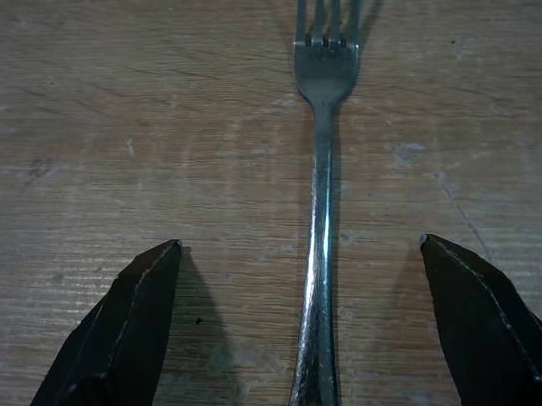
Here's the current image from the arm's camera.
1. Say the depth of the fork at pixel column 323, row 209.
The fork at pixel column 323, row 209 appears at a camera distance of 12 centimetres.
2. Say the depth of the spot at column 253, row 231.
Seen from the camera, the spot at column 253, row 231 lies at a depth of 12 centimetres.
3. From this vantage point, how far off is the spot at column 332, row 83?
From the lens, the spot at column 332, row 83 is about 14 centimetres away.
